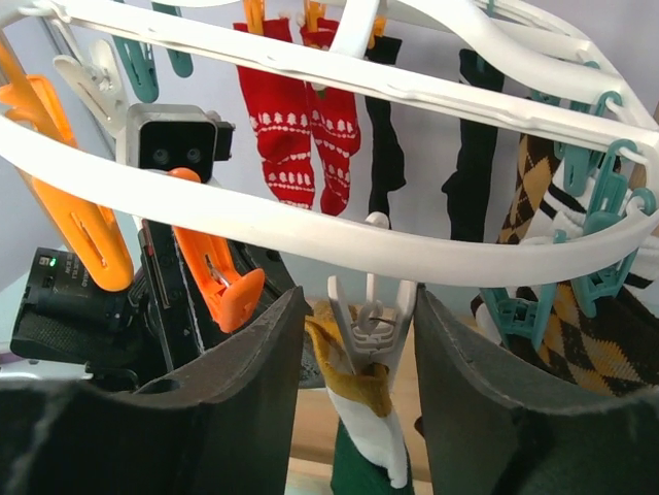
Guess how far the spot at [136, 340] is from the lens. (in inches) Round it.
Roughly 11in.
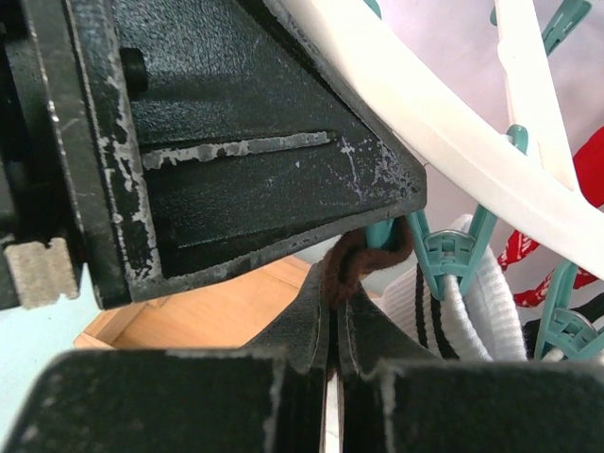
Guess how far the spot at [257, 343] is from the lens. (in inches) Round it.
Roughly 3in.
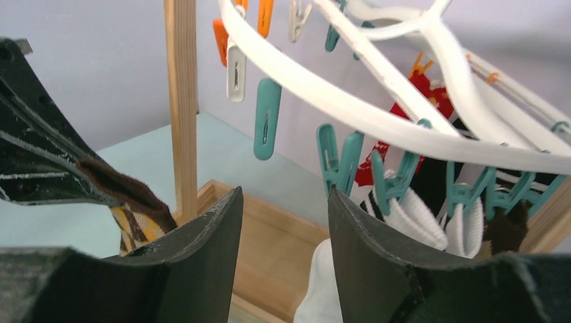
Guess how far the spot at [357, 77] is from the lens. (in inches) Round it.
Roughly 26in.
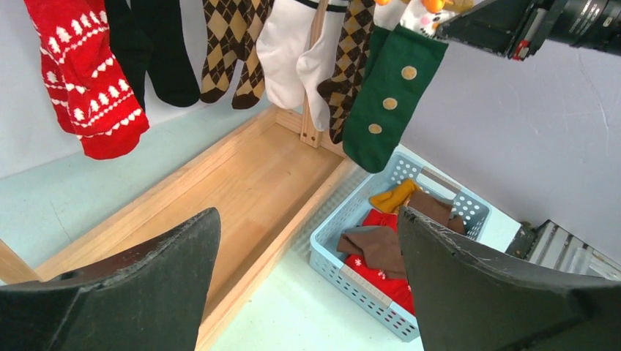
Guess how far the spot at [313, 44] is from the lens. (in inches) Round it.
Roughly 20in.
